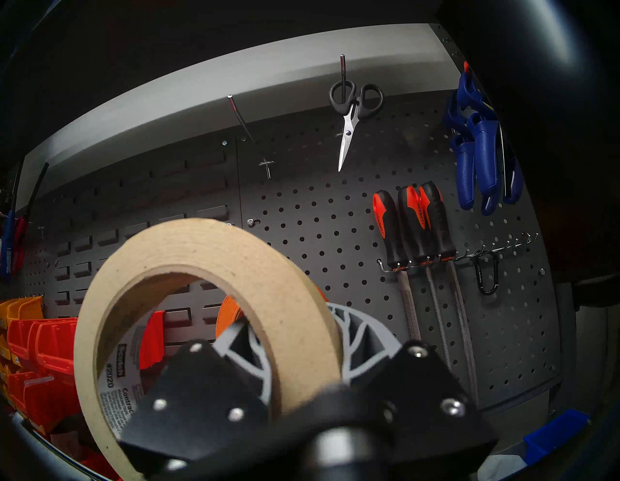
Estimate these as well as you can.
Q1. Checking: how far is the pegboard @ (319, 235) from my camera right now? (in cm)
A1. 34.2 cm

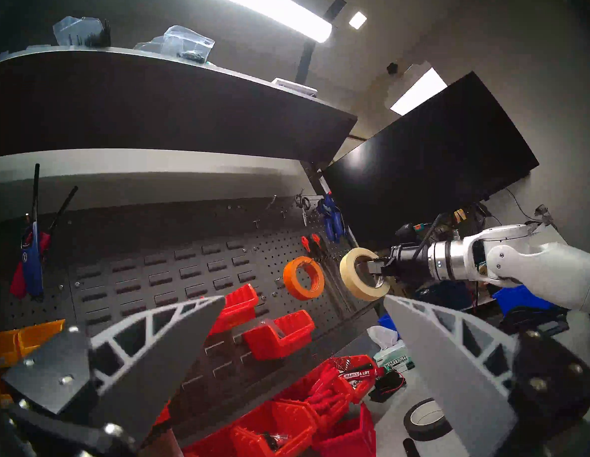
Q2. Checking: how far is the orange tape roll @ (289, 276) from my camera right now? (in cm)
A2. 63.3 cm

